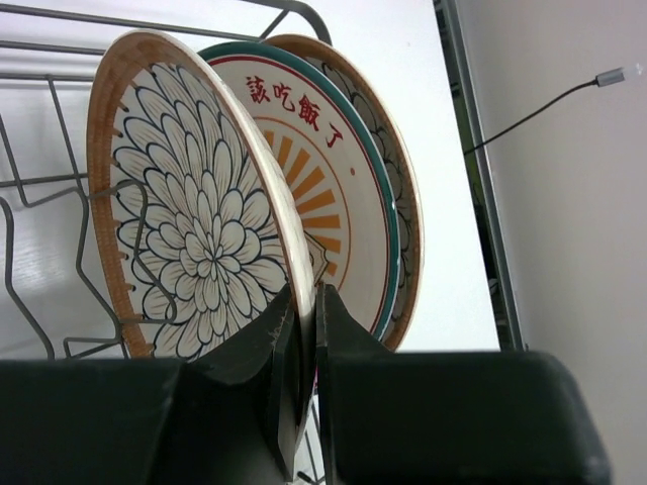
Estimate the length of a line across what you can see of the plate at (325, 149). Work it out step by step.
True span ≈ 14.3 cm
Edge pixels: (259, 43), (392, 304)
Span in pixels = √((392 - 259)² + (304 - 43)²) = 293 px
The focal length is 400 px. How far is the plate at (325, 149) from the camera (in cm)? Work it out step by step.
Depth = focal length × true span / span in pixels = 400 × 14.3 / 293 = 19.5 cm
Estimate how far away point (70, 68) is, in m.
0.27
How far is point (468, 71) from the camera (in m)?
0.78
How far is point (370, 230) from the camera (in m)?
0.18
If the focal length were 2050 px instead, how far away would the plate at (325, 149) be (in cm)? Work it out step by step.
Depth = focal length × true span / span in pixels = 2050 × 14.3 / 293 = 100.1 cm
